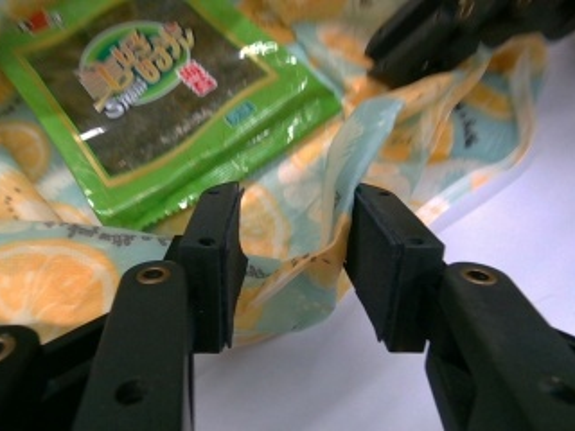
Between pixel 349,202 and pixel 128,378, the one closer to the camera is pixel 128,378.
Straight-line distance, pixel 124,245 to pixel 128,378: 5.2 centimetres.
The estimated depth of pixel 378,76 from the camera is 17.3 centimetres.
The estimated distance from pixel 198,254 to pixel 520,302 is 5.8 centimetres.
